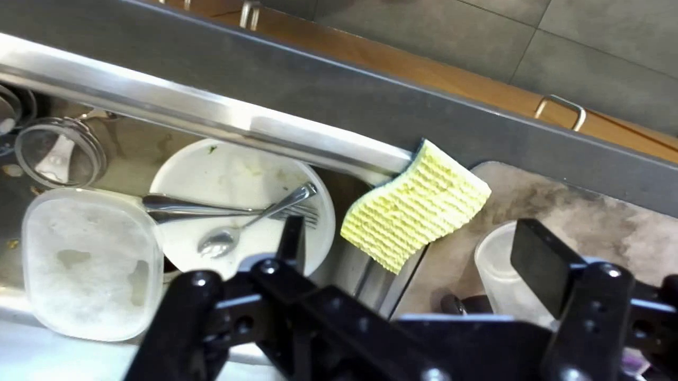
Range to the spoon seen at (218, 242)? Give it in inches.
18.5 inches
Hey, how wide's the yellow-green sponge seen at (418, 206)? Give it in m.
0.065 meters
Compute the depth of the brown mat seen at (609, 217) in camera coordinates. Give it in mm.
344 millimeters
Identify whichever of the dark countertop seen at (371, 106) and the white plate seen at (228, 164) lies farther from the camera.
the white plate
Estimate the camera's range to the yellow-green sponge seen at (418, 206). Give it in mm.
313 millimeters
